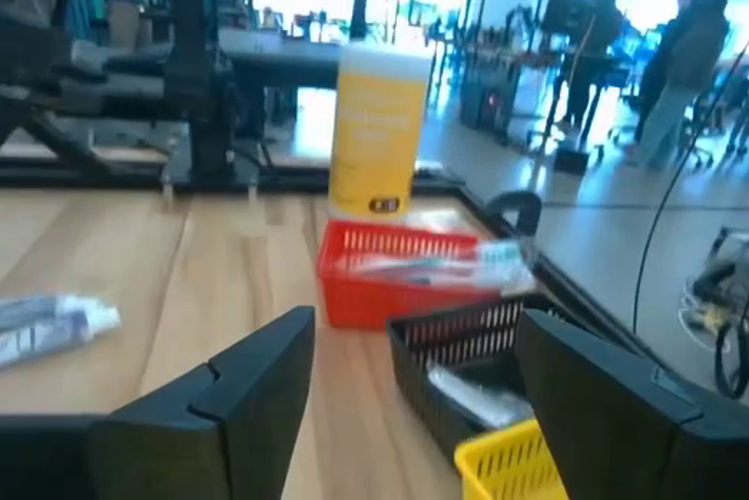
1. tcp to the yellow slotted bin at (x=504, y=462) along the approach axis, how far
Approximately 9.8 cm.
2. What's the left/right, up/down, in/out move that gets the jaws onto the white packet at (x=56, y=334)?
Looks like 24.3 cm to the left, 12.0 cm down and 19.0 cm forward.
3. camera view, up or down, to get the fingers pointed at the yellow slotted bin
Shift down, then it points at the yellow slotted bin.
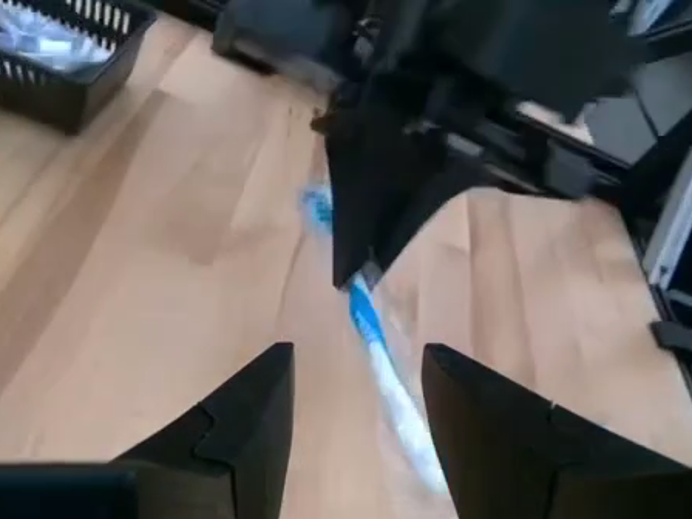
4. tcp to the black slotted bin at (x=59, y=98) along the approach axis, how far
Approximately 22.4 cm.
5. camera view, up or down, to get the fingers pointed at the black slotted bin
Shift up, then it points at the black slotted bin.
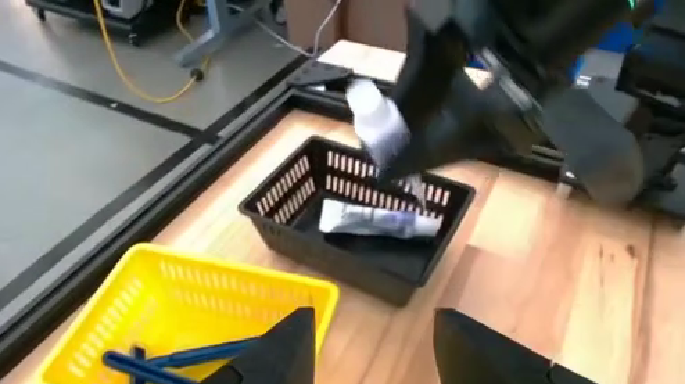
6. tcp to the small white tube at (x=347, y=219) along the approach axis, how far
Approximately 26.7 cm.
